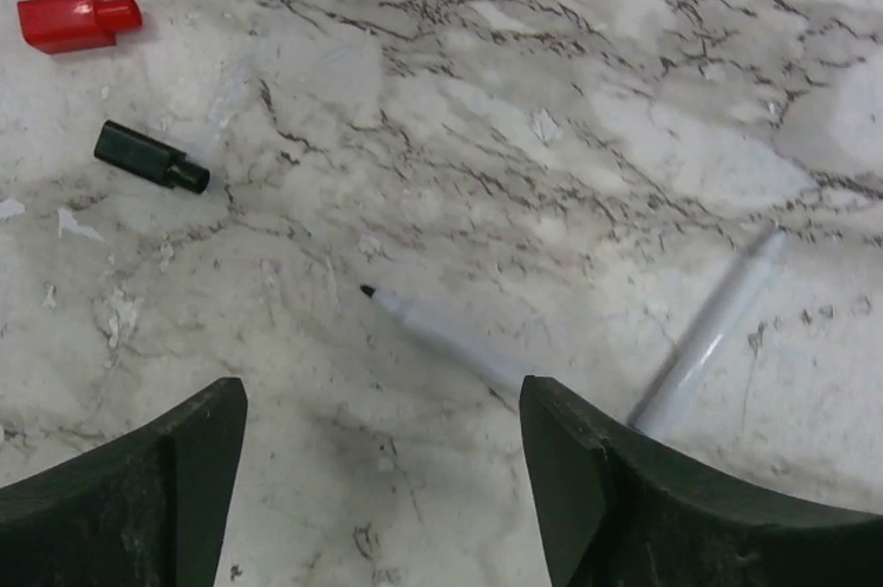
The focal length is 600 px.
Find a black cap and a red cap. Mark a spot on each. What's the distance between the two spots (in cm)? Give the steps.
Black cap: pixel (128, 148), depth ≈ 18.3 cm
Red cap: pixel (75, 21), depth ≈ 18.0 cm
Gap across the image ≈ 4.1 cm
Depth gap = 18.3 - 18.0 = 0.3 cm
Total distance = sqrt(gap across the image^2 + depth gap^2) = sqrt(4.1^2 + 0.3^2) = 4.1 cm
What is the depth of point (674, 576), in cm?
6.6
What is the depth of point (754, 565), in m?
0.052
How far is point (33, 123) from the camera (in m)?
0.194
